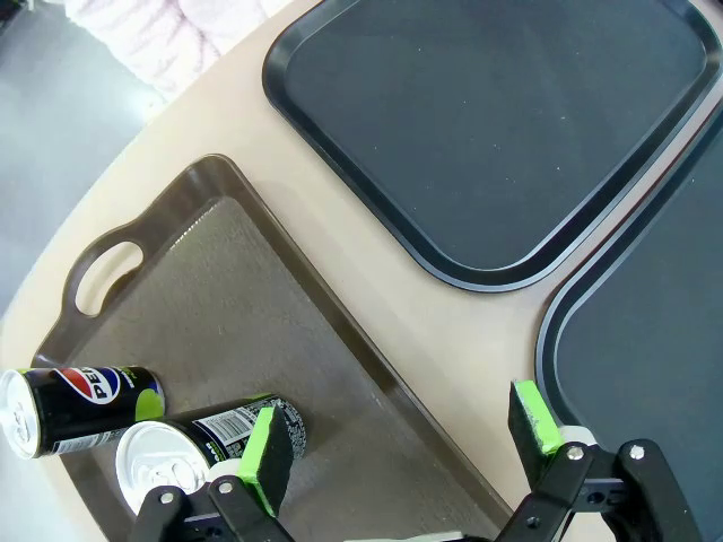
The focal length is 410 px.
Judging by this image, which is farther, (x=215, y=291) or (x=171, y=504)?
(x=215, y=291)

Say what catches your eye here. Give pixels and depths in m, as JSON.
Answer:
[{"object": "brown tray", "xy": [226, 282], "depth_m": 0.268}, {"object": "Pepsi can", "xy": [85, 398], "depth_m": 0.192}]

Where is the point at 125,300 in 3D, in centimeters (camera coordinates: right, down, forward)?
(-19.3, 0.8, 28.4)

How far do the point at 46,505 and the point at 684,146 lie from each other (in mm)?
663

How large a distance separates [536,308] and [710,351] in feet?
0.443

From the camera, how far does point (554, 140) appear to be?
23.8 cm

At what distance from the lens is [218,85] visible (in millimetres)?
290

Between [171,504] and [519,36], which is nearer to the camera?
[171,504]

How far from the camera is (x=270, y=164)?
273mm

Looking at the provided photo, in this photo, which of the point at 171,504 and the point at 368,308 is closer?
the point at 171,504

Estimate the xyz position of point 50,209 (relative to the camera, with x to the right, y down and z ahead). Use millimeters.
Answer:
(-1097, -282, 1079)

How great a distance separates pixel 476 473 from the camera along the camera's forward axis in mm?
214

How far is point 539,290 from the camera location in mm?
233

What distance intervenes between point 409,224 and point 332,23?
183 mm

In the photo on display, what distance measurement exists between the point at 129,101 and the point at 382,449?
1.331m

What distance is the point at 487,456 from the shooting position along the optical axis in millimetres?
227

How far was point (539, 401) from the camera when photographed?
11.8 centimetres

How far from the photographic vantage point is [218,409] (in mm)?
182
